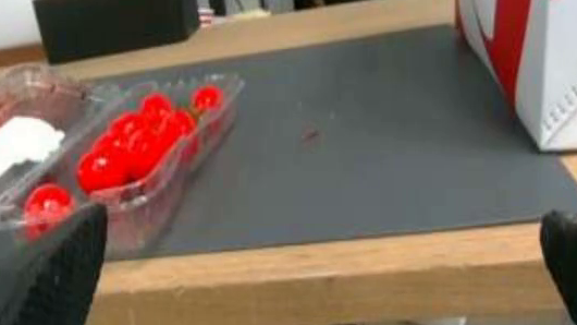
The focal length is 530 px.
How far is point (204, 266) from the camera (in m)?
0.267
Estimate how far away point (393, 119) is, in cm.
38.8
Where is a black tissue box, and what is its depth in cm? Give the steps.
Pixel: (150, 10)
Opposite edges: (40, 31), (196, 2)
Span in pixels = √((196 - 40)² + (31 - 2)²) = 159 px
Physical span ≈ 24.2 cm
Distance = focal length × physical span / span in pixels = 530 × 24.2 / 159 = 80.7 cm
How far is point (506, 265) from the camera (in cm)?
22.6
